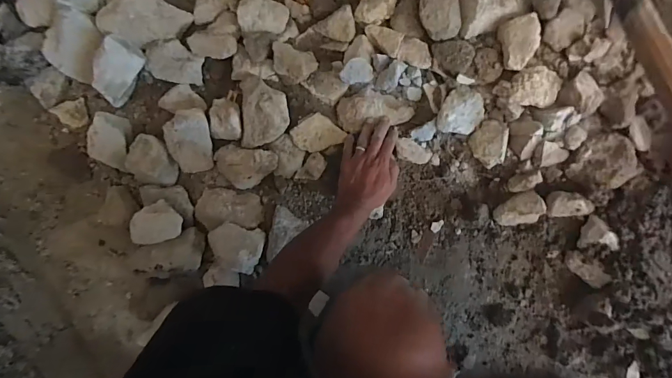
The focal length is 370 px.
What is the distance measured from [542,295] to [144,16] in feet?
2.831

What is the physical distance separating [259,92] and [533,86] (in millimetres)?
444

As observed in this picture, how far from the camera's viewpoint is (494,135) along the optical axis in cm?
60.3

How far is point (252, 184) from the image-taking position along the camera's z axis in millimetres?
687

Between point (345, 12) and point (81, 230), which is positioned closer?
point (345, 12)

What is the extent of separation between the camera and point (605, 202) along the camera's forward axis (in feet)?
1.845

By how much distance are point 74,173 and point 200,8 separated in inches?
16.63

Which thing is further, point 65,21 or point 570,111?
point 65,21

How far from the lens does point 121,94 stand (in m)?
0.686

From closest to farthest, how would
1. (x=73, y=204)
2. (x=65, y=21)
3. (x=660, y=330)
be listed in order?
(x=660, y=330)
(x=65, y=21)
(x=73, y=204)

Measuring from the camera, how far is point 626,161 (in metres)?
0.557

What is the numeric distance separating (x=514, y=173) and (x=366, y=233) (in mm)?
271

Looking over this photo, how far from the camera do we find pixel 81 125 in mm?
732

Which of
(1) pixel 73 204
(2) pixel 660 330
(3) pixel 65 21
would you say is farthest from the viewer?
(1) pixel 73 204

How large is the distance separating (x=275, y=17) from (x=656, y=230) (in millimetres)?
689

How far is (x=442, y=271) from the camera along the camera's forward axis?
25.79 inches

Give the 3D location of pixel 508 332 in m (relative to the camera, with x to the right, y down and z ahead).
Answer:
(0.300, 0.249, 0.641)

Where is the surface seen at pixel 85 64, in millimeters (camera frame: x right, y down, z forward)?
(-487, -243, 728)

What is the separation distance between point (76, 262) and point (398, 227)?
0.614 meters

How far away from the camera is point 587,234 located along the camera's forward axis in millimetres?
585

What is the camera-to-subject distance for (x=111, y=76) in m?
0.650

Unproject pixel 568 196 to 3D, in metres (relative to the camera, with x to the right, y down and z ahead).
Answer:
(0.363, 0.011, 0.574)

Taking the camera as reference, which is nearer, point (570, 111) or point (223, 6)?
point (570, 111)
